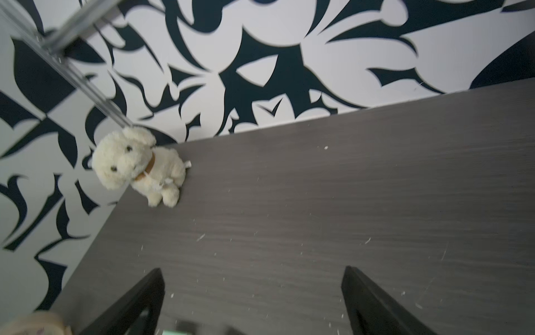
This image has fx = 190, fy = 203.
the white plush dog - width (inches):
6
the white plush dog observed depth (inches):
17
